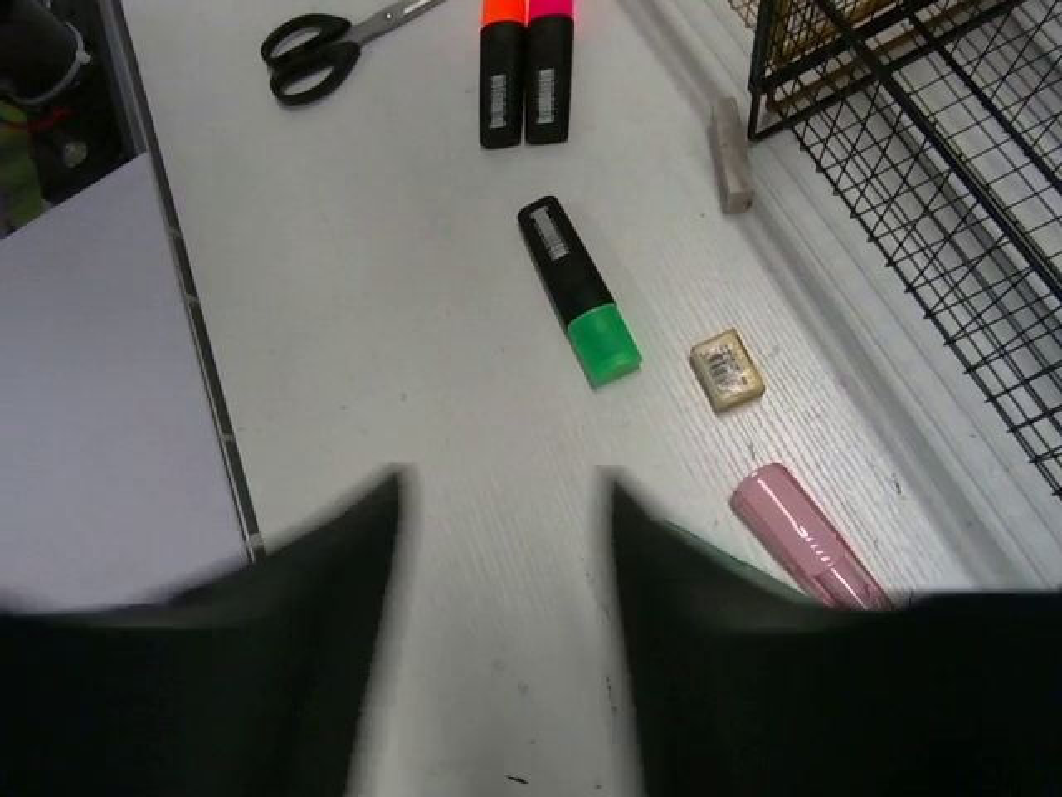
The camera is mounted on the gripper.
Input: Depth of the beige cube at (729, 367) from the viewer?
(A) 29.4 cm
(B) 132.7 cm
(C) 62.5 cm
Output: (A)
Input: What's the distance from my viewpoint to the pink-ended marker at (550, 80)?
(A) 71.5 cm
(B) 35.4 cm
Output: (B)
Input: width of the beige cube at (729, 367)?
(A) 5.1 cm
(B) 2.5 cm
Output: (B)
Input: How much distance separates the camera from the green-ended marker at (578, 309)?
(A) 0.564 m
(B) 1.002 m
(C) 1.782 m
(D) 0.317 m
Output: (D)
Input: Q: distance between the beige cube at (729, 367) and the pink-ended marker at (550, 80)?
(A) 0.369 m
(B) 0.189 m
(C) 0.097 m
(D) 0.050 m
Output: (B)
